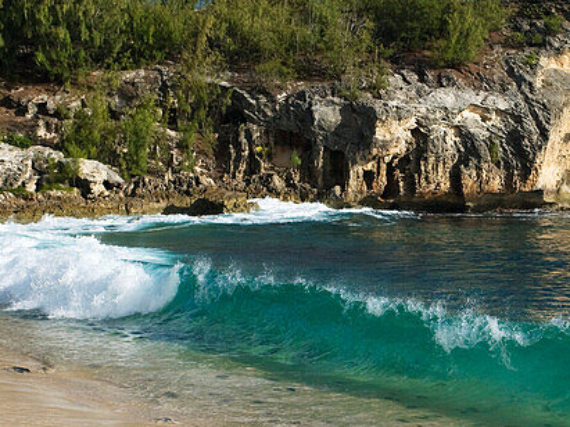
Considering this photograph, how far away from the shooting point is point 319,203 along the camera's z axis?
138ft

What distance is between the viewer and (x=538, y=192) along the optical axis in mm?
42141

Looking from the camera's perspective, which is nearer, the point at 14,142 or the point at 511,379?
the point at 511,379

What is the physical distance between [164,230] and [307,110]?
14.3 m

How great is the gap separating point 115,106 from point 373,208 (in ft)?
44.7

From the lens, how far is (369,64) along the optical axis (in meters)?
44.6

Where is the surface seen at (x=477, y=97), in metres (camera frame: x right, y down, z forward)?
(9.96, -5.99, 42.56)

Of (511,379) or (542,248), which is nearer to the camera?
(511,379)

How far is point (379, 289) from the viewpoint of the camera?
16853mm

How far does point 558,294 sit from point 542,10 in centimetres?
3650

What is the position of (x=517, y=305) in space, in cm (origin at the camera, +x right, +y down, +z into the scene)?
(418, 165, 1483)

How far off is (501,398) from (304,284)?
6.25m

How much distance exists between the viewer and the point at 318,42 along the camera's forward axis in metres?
46.1

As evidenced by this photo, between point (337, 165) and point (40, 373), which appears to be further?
point (337, 165)

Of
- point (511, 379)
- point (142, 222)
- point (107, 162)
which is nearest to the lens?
point (511, 379)

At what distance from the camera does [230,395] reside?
394 inches

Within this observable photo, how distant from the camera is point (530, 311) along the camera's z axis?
14169 millimetres

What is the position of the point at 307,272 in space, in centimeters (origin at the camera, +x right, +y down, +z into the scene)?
(55, 134, 1963)

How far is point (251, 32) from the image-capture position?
45.7 metres

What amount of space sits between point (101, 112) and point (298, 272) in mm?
23311

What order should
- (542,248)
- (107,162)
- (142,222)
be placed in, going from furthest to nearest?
(107,162), (142,222), (542,248)

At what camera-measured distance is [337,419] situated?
902cm

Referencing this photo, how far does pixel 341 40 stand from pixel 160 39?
9.95m
